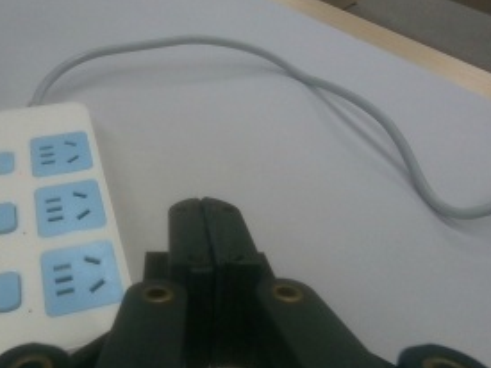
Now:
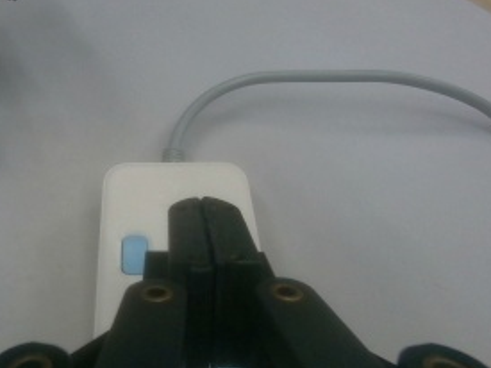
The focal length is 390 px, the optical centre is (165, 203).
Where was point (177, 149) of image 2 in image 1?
[38, 102]
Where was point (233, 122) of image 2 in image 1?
[86, 88]
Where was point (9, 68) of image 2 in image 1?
out of view
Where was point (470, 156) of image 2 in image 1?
[263, 89]
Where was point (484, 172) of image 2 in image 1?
[273, 97]
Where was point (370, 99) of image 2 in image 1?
[192, 62]
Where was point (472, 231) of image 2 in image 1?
[265, 133]
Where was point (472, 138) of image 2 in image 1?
[265, 78]
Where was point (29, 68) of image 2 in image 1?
out of view
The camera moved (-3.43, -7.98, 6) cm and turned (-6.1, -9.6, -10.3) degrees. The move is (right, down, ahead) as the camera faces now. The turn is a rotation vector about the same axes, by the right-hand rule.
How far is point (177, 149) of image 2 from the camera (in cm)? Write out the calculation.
Same point in image 1: (38, 102)
Lens distortion: small
With the camera's turn undone = (38, 102) rotated by (6.1, 9.6, 10.3) degrees = (127, 45)
Disparity in y = 45 - 149 = -104 px
Pixels from centre = 45 - 203 = -158 px
Depth = (focal length * move down - pixels from centre * move ahead) / disparity = (390 * (-7.98) - (-158) * 6) / (-104) = (-3112.2 - (-948)) / (-104) = -2164.2 / (-104) = 20.8 cm
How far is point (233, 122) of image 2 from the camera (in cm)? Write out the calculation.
Same point in image 1: (86, 88)
Lens distortion: small
With the camera's turn undone = (86, 88) rotated by (6.1, 9.6, 10.3) degrees = (176, 37)
Disparity in y = 37 - 122 = -85 px
Pixels from centre = 37 - 203 = -166 px
Depth = (focal length * move down - pixels from centre * move ahead) / disparity = (390 * (-7.98) - (-166) * 6) / (-85) = (-3112.2 - (-996)) / (-85) = -2116.2 / (-85) = 24.9 cm
